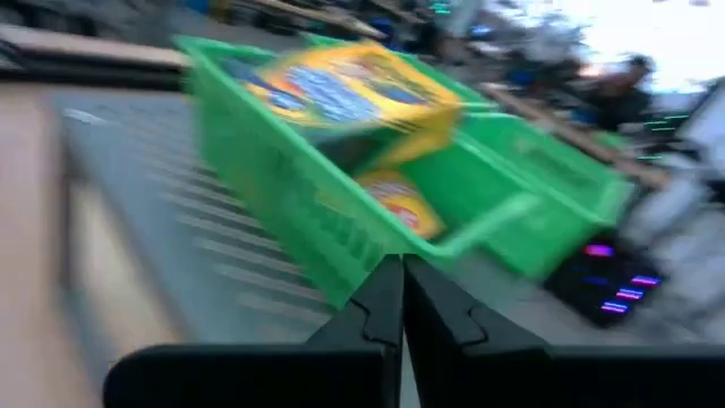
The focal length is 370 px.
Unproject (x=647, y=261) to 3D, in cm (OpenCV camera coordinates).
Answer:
(146.9, 28.6, 188.3)

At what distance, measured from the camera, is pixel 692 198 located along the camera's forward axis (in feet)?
7.46

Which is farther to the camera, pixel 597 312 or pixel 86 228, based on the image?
pixel 597 312

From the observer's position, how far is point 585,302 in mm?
2082

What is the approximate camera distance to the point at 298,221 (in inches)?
5.66

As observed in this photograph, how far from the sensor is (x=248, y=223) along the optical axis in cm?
16.6

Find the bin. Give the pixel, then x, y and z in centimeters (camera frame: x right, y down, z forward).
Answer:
[329, 227], at (-1.3, 0.8, 13.3)

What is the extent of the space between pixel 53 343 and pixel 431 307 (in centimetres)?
28.3

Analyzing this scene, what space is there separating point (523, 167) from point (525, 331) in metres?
0.30

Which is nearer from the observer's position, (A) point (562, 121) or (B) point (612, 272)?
(B) point (612, 272)

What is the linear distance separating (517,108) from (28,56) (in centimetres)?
232.8

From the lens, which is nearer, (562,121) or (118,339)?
(118,339)

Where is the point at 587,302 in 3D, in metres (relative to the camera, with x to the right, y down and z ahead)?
(1.273, 0.547, 2.074)

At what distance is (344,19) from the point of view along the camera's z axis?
8.679 feet

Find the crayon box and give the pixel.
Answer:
[339,92]

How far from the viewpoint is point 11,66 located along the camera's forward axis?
0.43 metres

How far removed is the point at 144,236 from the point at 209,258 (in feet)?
0.08

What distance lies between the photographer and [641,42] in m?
3.26

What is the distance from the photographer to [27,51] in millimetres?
472
